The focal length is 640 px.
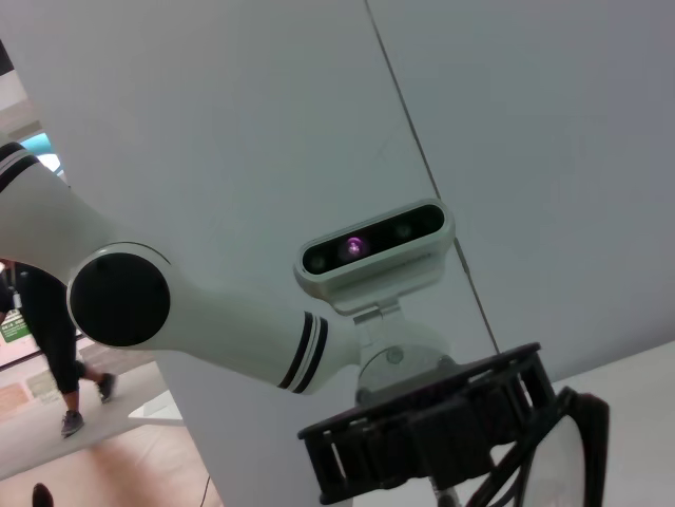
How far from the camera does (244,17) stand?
0.677 m

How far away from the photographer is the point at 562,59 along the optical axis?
0.689 meters

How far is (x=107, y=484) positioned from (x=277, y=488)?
2165 millimetres

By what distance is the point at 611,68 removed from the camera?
69.1 cm

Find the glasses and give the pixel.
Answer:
(570, 449)

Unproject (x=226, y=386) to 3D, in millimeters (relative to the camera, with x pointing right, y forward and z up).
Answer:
(-141, 764, -156)

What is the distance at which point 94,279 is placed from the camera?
419 mm

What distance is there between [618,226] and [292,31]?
0.421 metres

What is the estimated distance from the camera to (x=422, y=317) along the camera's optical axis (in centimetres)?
74.4

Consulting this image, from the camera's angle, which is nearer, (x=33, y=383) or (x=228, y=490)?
(x=228, y=490)

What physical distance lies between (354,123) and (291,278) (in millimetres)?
189

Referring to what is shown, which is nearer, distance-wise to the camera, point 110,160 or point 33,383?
point 110,160

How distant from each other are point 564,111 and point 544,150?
0.046 m

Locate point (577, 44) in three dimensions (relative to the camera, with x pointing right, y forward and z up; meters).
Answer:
(0.248, 0.686, 0.224)

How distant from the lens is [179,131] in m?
0.703

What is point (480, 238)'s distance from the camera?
2.389 ft

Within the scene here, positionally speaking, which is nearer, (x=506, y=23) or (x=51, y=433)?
(x=506, y=23)

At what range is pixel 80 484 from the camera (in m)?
2.760
